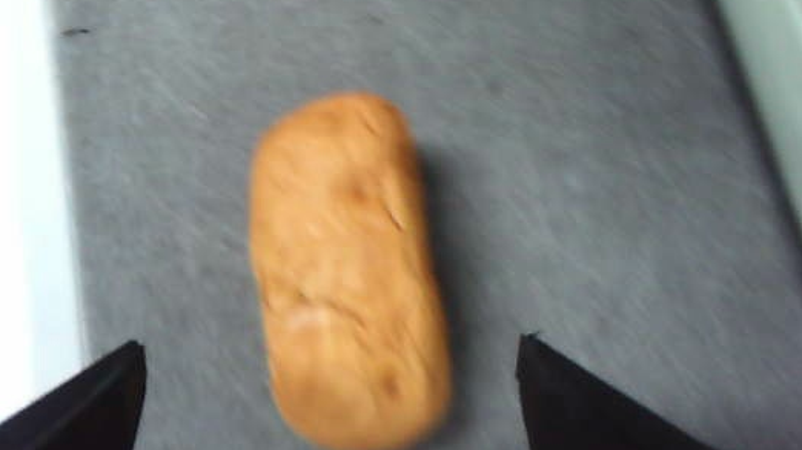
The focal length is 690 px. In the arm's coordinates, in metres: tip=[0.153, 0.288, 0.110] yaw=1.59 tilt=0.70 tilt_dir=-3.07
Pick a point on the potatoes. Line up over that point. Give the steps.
Potatoes: at (351, 269)
Where the gripper would land: (340, 379)
Offset right in the image ≈ 0.002 m
Offset up in the image ≈ 0.025 m
Image right, in the arm's axes = (cos(yaw), sin(yaw)) = (cos(1.59), sin(1.59)) = (-0.019, 1.000)
Image up, in the arm's axes = (-sin(yaw), cos(yaw)) = (-1.000, -0.019)
Move = offset right · image right + offset up · image up = 0.002 · (-0.019, 1.000) + 0.025 · (-1.000, -0.019) = (-0.025, 0.002) m
Goal = tip + move = (0.153, 0.288) + (-0.025, 0.002) = (0.128, 0.290) m
Length of the move = √((-0.025)² + 0.002²) = 0.025 m
Lined up to begin with (within 0.02 m)? 0.025 ≥ 0.02, so no
